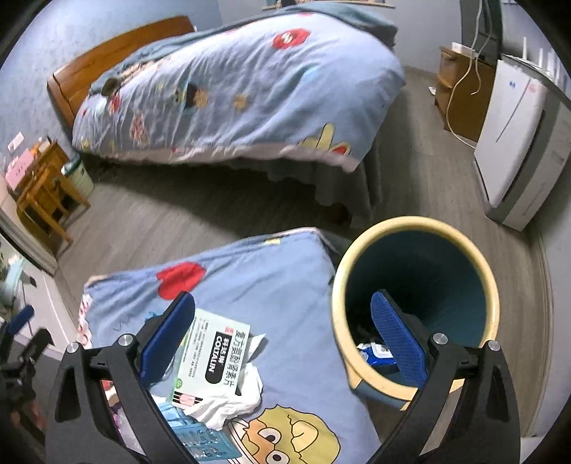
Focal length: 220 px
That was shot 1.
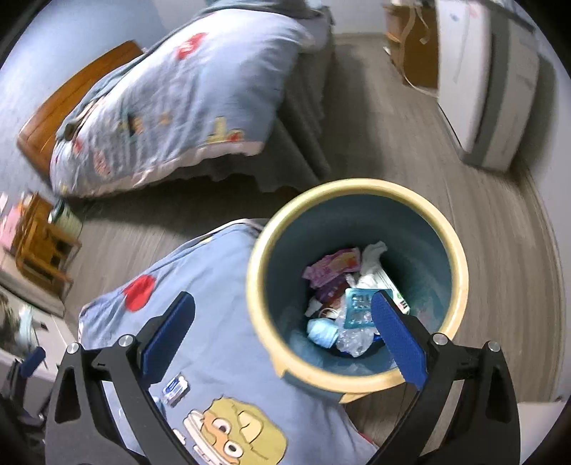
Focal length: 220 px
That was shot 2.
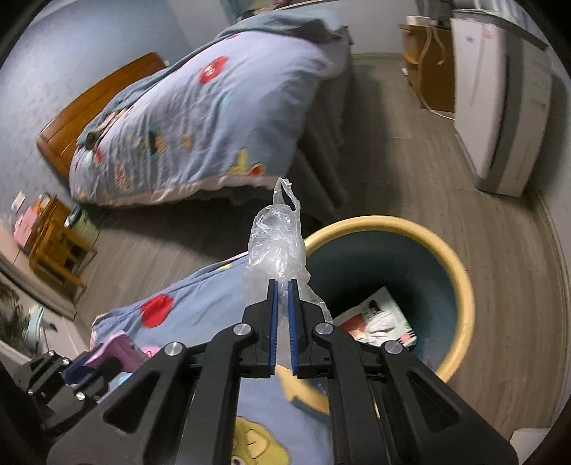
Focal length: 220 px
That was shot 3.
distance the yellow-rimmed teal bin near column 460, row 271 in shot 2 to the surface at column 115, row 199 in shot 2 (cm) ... 151.7
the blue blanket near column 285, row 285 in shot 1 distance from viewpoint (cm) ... 29.2
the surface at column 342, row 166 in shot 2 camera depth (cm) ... 66.1
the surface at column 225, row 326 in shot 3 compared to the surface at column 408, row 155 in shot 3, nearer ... surface at column 225, row 326 in shot 3
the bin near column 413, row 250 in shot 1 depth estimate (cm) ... 32.1
